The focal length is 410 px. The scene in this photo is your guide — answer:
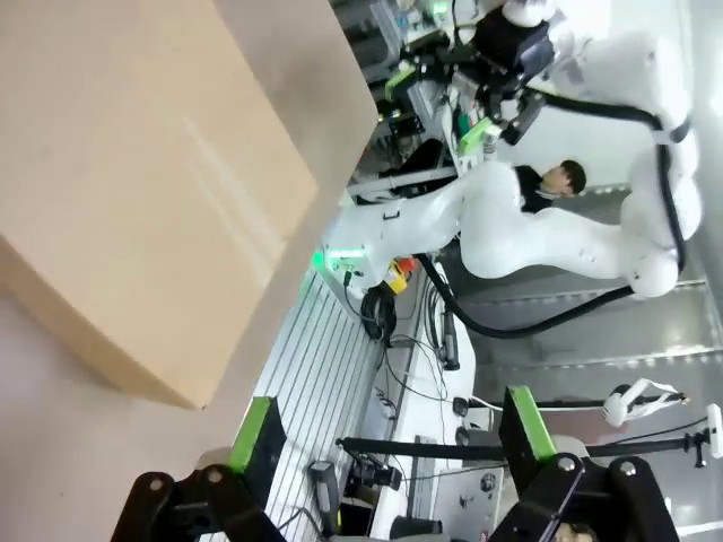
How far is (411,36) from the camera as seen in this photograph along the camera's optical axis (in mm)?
1500

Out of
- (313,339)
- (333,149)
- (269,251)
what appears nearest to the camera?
(269,251)

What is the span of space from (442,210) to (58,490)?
2.292ft

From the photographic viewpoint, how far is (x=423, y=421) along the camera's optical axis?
101.9cm

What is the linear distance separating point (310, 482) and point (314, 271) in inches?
16.49

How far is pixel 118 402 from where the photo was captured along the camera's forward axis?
0.288 metres

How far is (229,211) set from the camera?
291mm

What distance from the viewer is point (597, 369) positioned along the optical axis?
2456mm

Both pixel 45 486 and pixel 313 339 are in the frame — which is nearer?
pixel 45 486

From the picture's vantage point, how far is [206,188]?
0.269m

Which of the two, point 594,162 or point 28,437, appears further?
point 594,162

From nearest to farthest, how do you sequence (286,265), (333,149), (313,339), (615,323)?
(286,265), (333,149), (313,339), (615,323)

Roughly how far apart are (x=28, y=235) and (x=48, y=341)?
126mm

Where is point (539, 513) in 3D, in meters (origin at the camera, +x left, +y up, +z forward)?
(-0.039, -0.051, 0.073)

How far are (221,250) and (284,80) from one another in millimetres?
352

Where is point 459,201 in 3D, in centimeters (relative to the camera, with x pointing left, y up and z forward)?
(-17.9, 13.9, 72.8)

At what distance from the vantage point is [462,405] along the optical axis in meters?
1.290

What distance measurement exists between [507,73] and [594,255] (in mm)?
385

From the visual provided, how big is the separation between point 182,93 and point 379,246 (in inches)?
22.46

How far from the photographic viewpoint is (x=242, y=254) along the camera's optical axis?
11.91 inches

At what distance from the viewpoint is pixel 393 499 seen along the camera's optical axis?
0.799 meters

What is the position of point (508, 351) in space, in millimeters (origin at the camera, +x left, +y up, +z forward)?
(-1053, -534, 2774)
